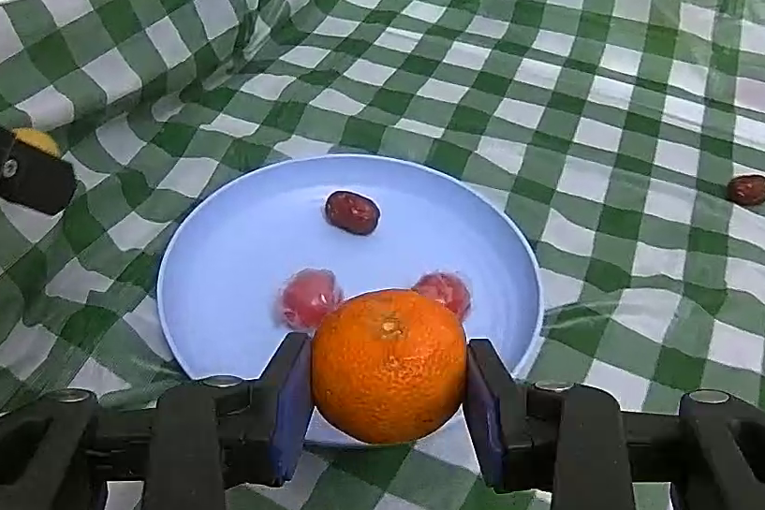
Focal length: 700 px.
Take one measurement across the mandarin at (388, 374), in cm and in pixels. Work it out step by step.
Actual span ~ 3.1 cm
Edge pixels: (388, 290), (388, 444)
Apparent span = 444 - 290 = 154 px
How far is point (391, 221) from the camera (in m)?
0.414
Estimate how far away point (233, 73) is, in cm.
52.8
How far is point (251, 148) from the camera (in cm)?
45.4
